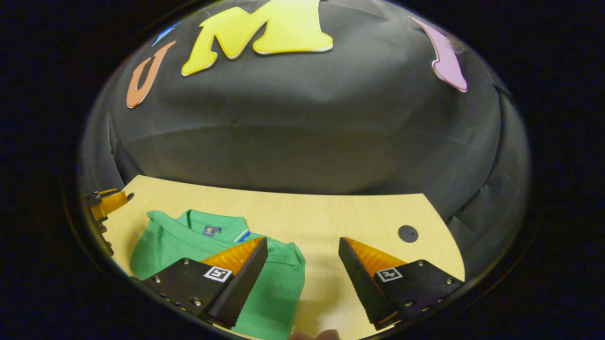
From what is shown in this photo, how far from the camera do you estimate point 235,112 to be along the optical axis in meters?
0.264

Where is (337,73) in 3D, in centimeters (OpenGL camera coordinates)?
(6.1, 20.2, -20.7)

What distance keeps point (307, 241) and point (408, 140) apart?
1.045 ft

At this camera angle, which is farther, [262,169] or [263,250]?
[262,169]

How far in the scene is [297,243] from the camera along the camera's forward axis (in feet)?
0.800

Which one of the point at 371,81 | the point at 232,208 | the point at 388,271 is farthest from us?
the point at 232,208

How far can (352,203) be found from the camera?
340 millimetres

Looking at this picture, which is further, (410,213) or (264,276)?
(410,213)

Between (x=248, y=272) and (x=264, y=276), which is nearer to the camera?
(x=248, y=272)

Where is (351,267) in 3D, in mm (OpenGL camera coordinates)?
(40, -88, -98)

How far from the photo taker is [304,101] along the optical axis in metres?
0.246

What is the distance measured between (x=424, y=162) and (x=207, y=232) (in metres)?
0.535

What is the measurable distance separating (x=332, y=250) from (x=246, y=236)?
0.161 metres

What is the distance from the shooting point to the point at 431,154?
27.9 centimetres

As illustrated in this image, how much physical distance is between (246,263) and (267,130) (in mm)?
265

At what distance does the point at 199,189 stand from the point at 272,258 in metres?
0.309

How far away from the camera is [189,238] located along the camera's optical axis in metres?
0.213

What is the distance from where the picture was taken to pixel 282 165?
336 mm

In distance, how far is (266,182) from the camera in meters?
0.373

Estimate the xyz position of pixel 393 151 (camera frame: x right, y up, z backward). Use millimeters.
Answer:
(200, 56, -293)

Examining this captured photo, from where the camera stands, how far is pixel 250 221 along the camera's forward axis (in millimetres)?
286

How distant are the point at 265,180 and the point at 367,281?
0.334 metres

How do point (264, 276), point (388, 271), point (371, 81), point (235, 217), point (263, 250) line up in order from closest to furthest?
point (388, 271) < point (263, 250) < point (264, 276) < point (371, 81) < point (235, 217)
